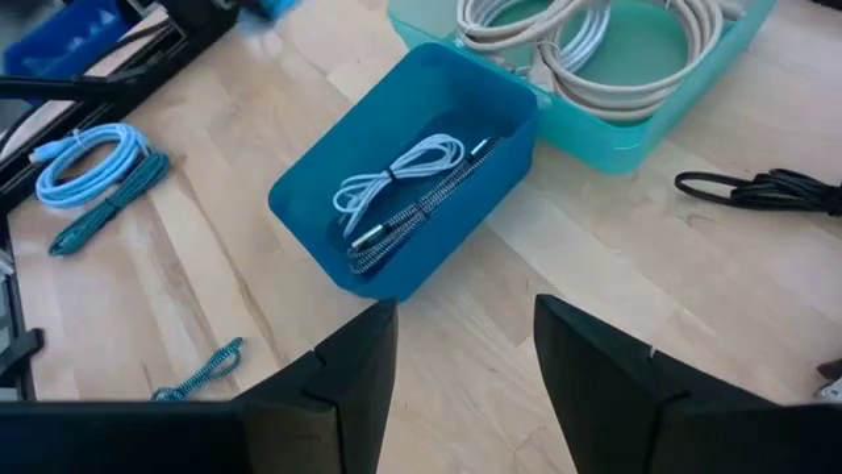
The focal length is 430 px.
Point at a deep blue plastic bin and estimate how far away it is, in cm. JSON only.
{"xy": [440, 96], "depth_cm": 38.4}
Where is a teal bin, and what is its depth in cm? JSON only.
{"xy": [641, 53], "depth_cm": 35.2}
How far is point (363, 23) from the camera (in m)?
0.49
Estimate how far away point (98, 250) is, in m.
0.47
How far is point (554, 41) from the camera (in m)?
0.34
